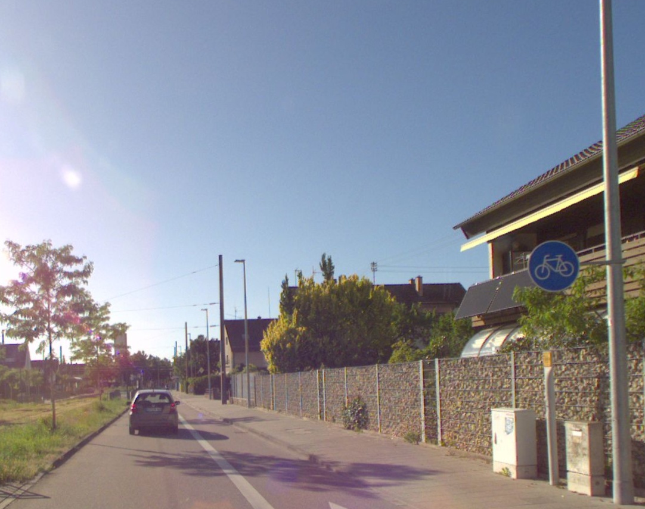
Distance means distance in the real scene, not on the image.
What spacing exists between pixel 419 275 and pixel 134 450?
5375 cm

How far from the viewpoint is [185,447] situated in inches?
559

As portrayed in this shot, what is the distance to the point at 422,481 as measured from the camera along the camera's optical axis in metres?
9.33

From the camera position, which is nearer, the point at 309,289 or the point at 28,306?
the point at 28,306

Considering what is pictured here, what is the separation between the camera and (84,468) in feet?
32.9

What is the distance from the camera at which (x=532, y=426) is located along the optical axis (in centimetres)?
954

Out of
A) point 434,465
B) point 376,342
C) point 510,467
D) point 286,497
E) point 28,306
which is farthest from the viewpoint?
point 376,342

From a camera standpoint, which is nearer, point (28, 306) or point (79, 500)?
point (79, 500)

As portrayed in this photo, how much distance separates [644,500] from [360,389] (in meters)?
9.92

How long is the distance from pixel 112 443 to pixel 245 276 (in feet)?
66.4

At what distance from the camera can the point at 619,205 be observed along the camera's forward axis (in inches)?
326

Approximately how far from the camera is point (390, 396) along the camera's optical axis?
1520 cm

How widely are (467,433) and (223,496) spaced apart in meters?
5.63

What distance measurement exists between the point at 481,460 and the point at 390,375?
180 inches

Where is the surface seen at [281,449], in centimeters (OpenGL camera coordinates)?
(-97, -474, -1429)

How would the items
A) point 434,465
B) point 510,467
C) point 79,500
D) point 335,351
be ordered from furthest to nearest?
point 335,351, point 434,465, point 510,467, point 79,500

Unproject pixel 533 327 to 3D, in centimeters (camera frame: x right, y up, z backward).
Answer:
(284, -109, -932)

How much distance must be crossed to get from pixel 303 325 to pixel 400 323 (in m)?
9.38

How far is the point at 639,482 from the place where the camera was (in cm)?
805

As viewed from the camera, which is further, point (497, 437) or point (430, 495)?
point (497, 437)

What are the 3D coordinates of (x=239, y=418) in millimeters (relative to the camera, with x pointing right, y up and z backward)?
(-3565, -7008, -25012)

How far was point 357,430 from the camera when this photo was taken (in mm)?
16725

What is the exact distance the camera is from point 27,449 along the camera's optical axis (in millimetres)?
11392
